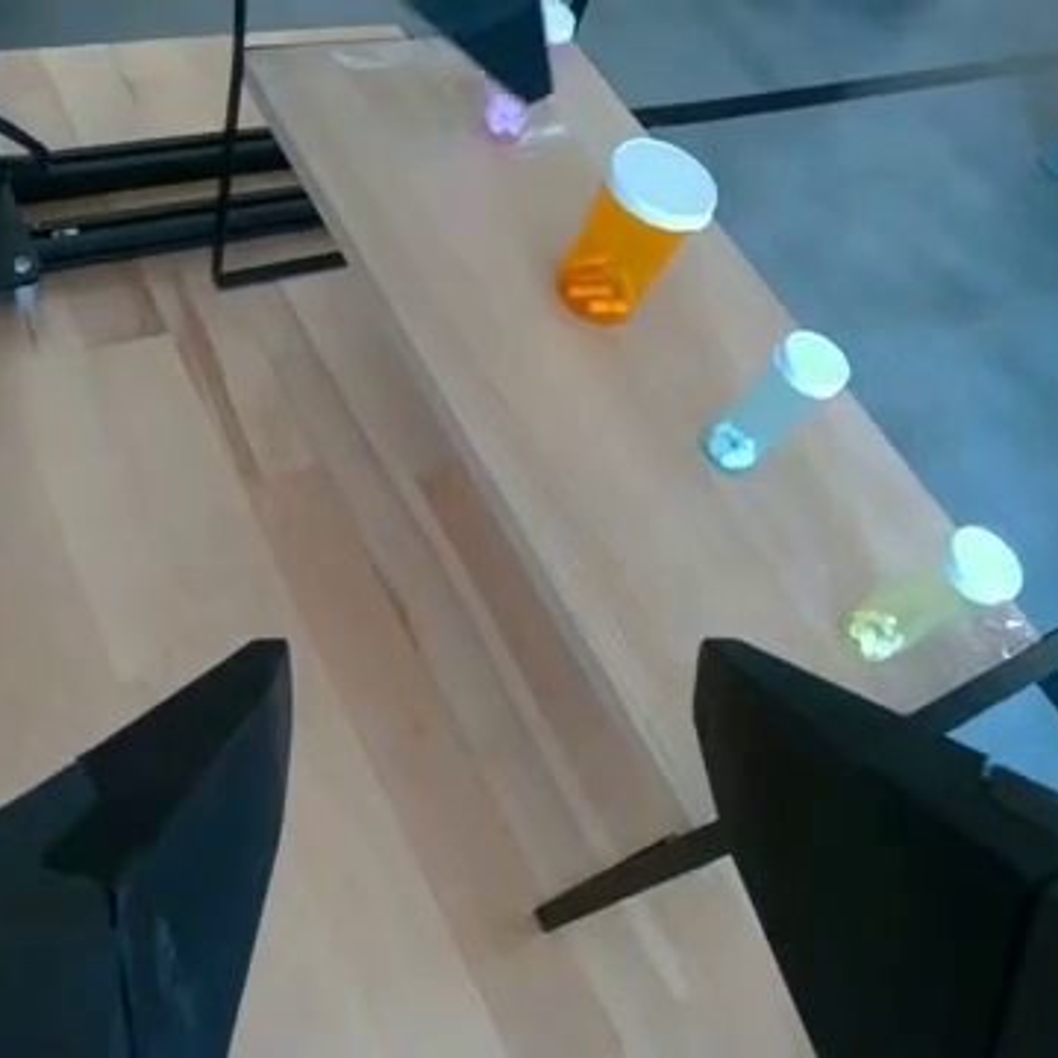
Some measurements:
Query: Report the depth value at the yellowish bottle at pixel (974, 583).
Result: I'd estimate 32.0 cm.
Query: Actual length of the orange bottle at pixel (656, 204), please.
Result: Estimated 7.5 cm.
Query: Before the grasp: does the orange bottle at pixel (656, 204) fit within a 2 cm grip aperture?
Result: no
